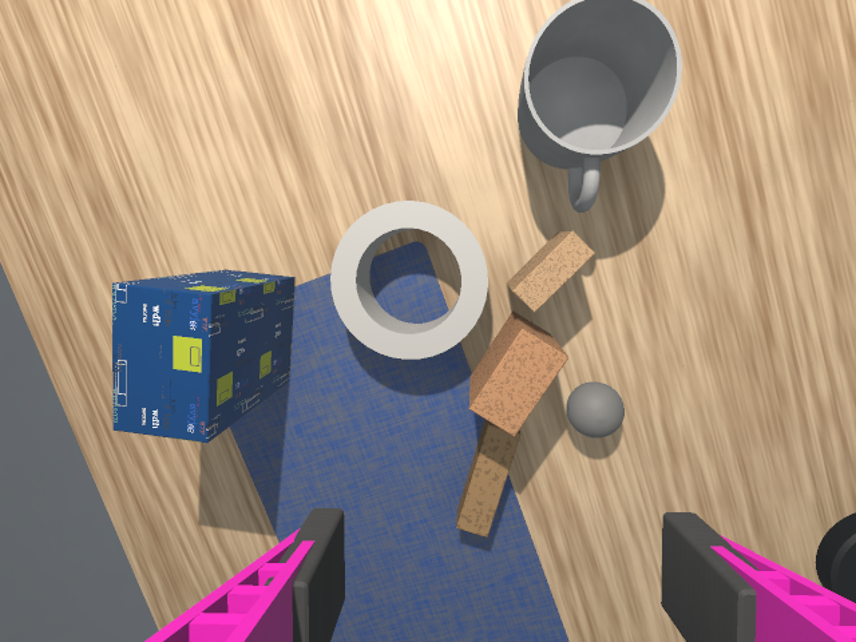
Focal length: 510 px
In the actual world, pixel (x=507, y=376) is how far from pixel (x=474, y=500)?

about 5.1 in

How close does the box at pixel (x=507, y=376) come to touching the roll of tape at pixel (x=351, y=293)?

about 0.9 in

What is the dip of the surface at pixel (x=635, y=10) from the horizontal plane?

about 89°

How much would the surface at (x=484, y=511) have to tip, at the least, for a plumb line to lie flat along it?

about 90°

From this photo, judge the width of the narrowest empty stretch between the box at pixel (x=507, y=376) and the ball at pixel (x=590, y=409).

about 1.4 in

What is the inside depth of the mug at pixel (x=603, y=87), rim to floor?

about 3.4 in

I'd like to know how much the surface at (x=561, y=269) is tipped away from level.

about 0°

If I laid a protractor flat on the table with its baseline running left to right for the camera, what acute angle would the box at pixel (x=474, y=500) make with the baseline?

about 75°

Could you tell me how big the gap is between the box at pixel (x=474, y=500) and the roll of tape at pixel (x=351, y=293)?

about 2.7 in

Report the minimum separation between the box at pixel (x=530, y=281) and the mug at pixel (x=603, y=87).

about 0.6 in

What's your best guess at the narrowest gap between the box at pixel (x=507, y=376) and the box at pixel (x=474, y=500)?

about 0.6 in

